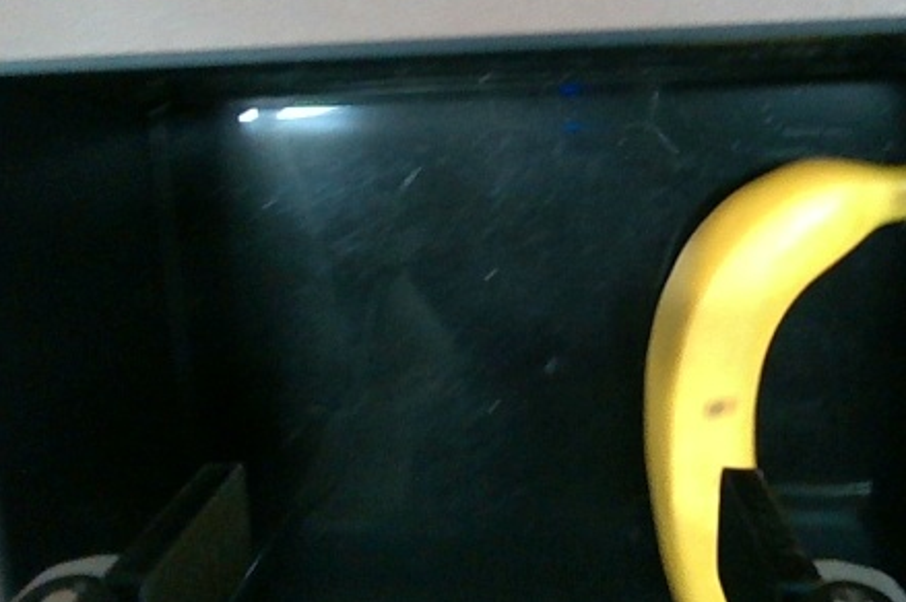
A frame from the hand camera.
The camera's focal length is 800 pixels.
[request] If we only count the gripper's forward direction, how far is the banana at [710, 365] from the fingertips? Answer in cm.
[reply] ~9.7 centimetres
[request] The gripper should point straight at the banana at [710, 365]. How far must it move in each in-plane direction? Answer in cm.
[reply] 6.8 centimetres right, then 0.3 centimetres up
